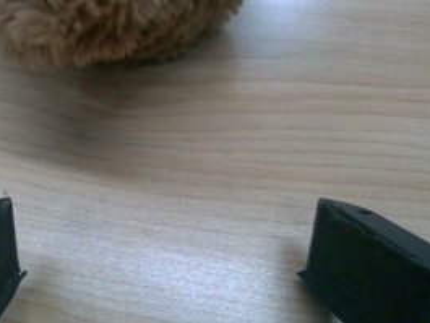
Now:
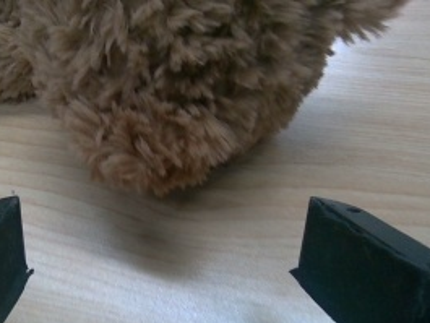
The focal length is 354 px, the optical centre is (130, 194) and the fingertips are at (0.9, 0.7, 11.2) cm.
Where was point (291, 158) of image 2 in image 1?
[243, 52]
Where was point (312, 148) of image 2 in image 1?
[265, 42]
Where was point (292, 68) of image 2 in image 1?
out of view
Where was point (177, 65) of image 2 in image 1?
out of view
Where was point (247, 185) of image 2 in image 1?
[194, 81]
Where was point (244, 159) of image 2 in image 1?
[191, 55]
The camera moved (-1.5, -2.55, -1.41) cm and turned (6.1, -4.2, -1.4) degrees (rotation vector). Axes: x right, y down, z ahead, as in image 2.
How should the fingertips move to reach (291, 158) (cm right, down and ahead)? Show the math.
In image 1: (243, 52)
Lens distortion: small
Without the rotation = (243, 52) rotated by (-6.1, 4.2, 1.4) degrees = (271, 94)
Parallax in y = 94 - 158 = -64 px
Pixels from centre = 94 - 194 = -100 px
Depth = (focal length * move down - pixels from centre * move ahead) / parallax = (354 * (-2.55) - (-100) * (-1.41)) / (-64) = (-902.7 - 141) / (-64) = -1043.7 / (-64) = 16.3 cm
Right of the camera = (x - centre x) * depth / focal length = (291 - 130) * 16.3 / 354 = 7.4 cm
Down from the camera = (y - centre y) * depth / focal length = (158 - 194) * 16.3 / 354 = -1.7 cm
Offset = (right, down, depth) - fingertips = (7.4, -1.7, 16.3) - (0.9, 0.7, 11.2) = (6.5, -2.4, 5.1) cm
Is that point where the fingertips would close? no
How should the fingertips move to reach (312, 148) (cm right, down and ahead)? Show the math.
In image 1: (265, 42)
Lens distortion: small
Without the rotation = (265, 42) rotated by (-6.1, 4.2, 1.4) degrees = (293, 84)
Parallax in y = 84 - 148 = -64 px
Pixels from centre = 84 - 194 = -110 px
Depth = (focal length * move down - pixels from centre * move ahead) / parallax = (354 * (-2.55) - (-110) * (-1.41)) / (-64) = (-902.7 - 155.1) / (-64) = -1057.8 / (-64) = 16.5 cm
Right of the camera = (x - centre x) * depth / focal length = (312 - 130) * 16.5 / 354 = 8.5 cm
Down from the camera = (y - centre y) * depth / focal length = (148 - 194) * 16.5 / 354 = -2.1 cm
Offset = (right, down, depth) - fingertips = (8.5, -2.1, 16.5) - (0.9, 0.7, 11.2) = (7.6, -2.8, 5.3) cm
Is that point where the fingertips would close? no
